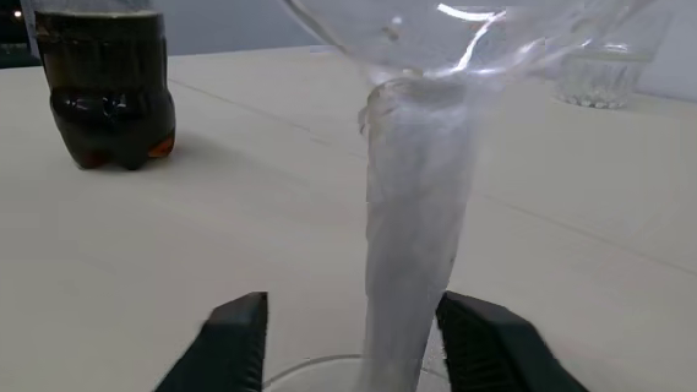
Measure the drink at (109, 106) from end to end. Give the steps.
True size ≈ 7.5 cm
Edges: (98, 14), (116, 163)
Apparent size = sqrt((116 - 98)^2 + (163 - 14)^2) = 150 px
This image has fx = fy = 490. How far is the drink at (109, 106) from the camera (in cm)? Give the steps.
Depth = focal length * true size / apparent size = 490 * 7.5 / 150 = 24.5 cm
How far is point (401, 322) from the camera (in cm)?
9.1
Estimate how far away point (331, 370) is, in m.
0.132
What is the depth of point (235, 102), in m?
0.418
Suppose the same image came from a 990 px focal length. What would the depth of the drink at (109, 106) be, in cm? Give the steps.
Depth = focal length * true size / apparent size = 990 * 7.5 / 150 = 49.5 cm
